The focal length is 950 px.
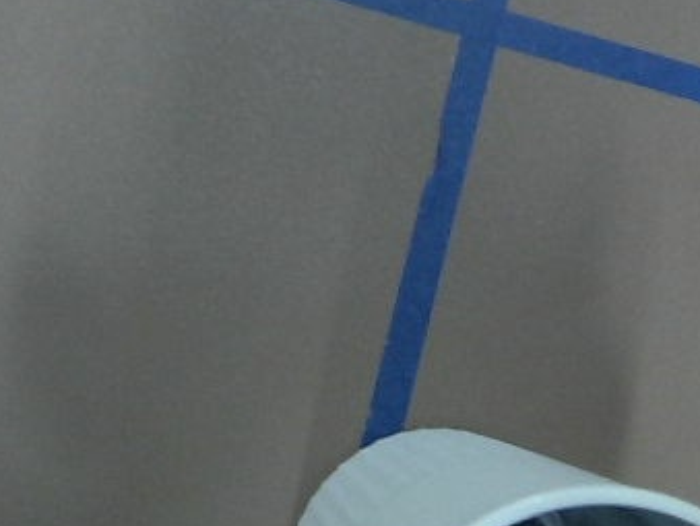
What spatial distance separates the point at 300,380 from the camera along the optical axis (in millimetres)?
241

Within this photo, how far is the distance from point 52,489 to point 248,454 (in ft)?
0.158

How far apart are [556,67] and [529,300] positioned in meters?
0.063

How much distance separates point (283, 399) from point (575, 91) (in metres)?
0.112

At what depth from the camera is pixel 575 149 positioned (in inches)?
10.12

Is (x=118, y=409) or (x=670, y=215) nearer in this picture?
(x=118, y=409)

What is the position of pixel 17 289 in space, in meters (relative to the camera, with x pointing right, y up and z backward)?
(-0.081, -0.007, -0.229)

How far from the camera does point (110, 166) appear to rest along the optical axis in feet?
0.769

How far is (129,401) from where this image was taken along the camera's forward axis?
0.766 ft

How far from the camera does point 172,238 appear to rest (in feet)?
0.777

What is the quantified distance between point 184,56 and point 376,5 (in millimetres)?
52

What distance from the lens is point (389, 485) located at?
0.701ft

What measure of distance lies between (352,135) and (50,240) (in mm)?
81

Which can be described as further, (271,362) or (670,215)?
(670,215)

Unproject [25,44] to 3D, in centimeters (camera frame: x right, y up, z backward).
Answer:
(-8.1, 5.5, -23.2)

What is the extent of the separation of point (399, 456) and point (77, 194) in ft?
0.331

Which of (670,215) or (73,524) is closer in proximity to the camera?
(73,524)

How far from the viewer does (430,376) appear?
0.813 ft

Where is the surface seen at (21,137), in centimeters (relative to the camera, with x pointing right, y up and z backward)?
(-8.1, 3.1, -23.1)

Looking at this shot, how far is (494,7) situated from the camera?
25.4 cm

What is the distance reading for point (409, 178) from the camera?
0.249m
